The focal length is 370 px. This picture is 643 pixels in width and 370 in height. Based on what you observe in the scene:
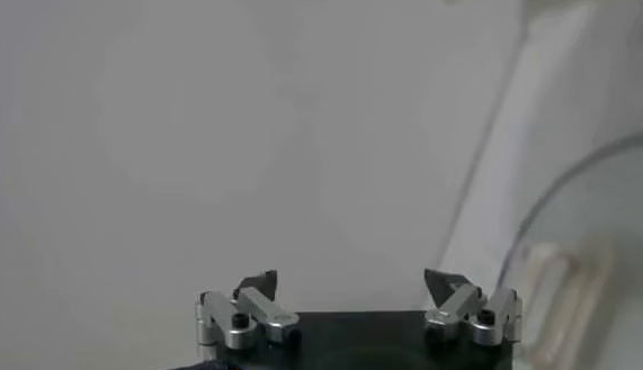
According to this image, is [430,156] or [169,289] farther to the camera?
[169,289]

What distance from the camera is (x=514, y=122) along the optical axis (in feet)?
1.645

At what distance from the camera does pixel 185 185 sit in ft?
2.029

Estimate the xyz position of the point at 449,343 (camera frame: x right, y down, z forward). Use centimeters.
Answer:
(5.3, 6.5, 14.9)

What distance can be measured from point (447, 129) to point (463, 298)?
452 millimetres

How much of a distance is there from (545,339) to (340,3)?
19.82 inches

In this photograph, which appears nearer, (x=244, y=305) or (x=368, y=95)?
(x=244, y=305)

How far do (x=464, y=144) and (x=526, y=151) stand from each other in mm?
142

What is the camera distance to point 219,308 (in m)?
0.171

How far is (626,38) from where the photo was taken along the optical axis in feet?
1.096

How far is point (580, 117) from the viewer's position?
364 millimetres

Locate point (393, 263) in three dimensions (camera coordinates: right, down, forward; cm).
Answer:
(12.3, 13.3, 62.0)

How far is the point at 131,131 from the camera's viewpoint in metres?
0.606

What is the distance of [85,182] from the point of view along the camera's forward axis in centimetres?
62.3

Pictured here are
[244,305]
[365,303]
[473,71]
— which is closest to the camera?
[244,305]

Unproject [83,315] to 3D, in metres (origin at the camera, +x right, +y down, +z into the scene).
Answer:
(-0.426, 0.234, 0.667)

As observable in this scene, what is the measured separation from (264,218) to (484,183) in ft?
1.150

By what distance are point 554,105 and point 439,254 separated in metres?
0.293

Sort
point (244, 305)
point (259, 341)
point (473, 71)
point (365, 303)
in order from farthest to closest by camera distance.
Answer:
point (365, 303) → point (473, 71) → point (244, 305) → point (259, 341)

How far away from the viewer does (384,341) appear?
0.152m

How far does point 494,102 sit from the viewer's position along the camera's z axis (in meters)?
0.570

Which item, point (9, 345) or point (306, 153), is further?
point (9, 345)

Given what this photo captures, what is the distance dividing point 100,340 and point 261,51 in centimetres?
58.6
